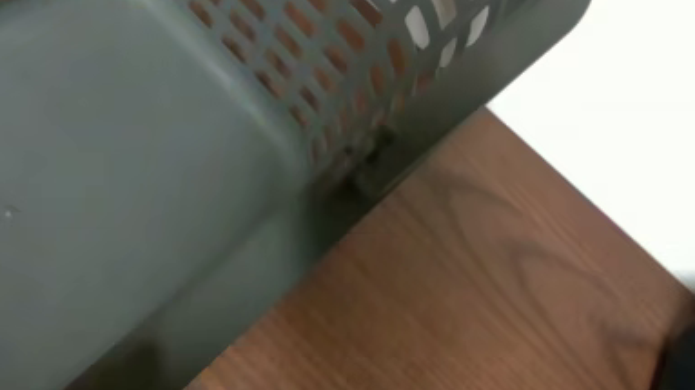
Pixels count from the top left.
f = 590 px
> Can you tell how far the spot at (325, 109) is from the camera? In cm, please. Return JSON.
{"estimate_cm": 39.1}
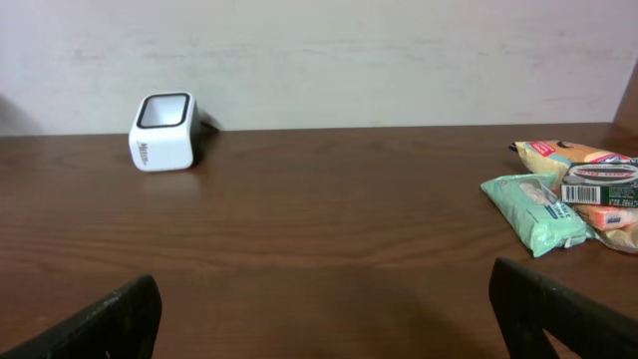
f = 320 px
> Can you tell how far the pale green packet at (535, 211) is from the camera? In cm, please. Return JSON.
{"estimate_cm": 33.4}
